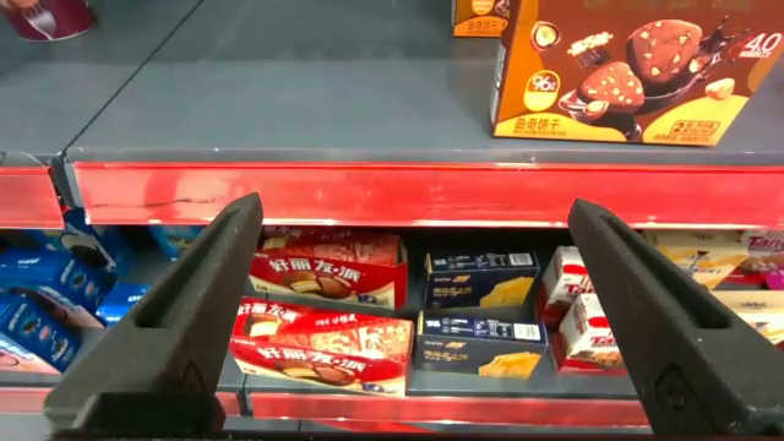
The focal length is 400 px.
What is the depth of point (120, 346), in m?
0.070
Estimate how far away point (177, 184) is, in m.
0.258
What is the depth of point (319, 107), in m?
0.289
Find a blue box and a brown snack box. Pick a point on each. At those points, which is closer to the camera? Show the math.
Blue box: pixel (39, 344), depth ≈ 53.4 cm
Brown snack box: pixel (625, 71), depth ≈ 22.0 cm
Compare the depths: 22.0 < 53.4
Answer: brown snack box
